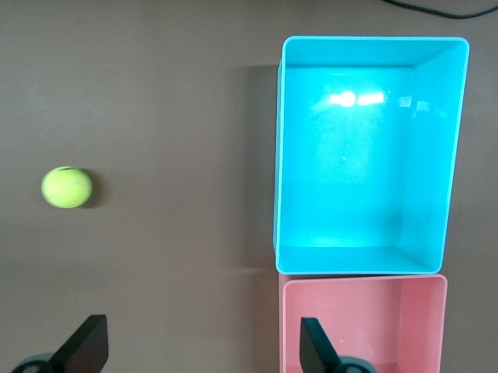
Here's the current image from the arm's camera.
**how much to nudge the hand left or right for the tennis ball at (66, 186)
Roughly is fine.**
Left 0.24 m.

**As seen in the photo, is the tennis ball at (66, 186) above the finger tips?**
Yes.

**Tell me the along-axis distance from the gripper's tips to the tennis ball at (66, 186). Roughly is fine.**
0.35 m.

